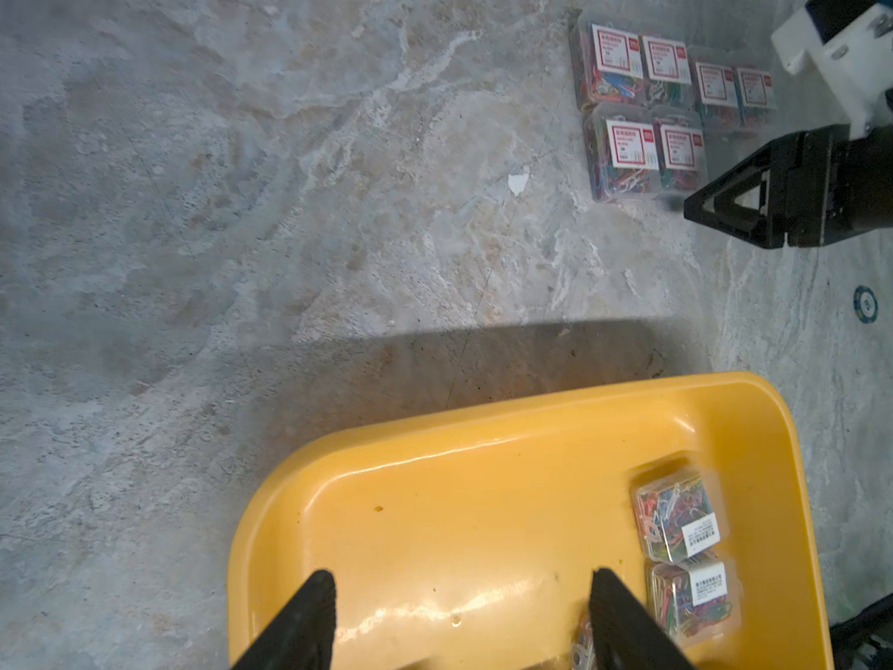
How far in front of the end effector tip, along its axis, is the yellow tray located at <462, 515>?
0.122 m
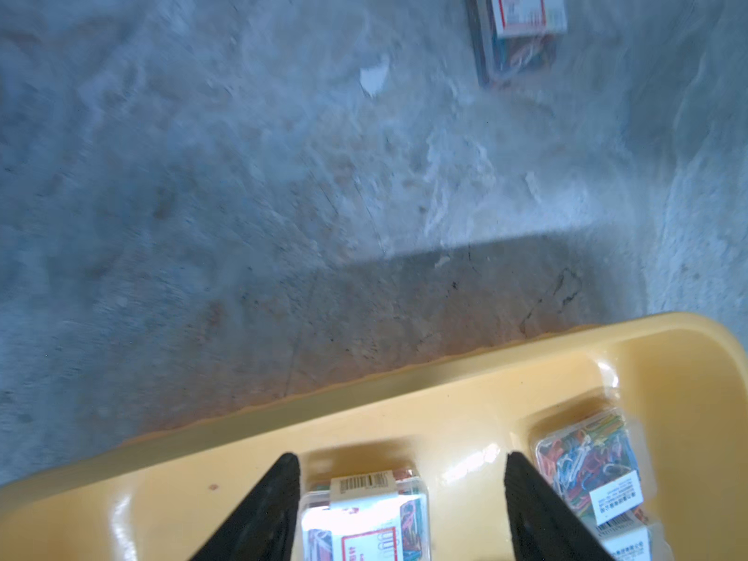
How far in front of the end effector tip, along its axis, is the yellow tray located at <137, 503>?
0.037 m
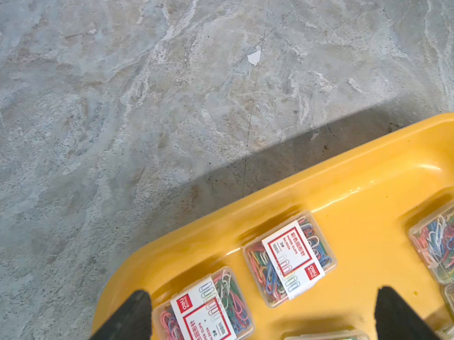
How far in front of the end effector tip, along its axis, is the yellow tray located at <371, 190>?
0.181 m
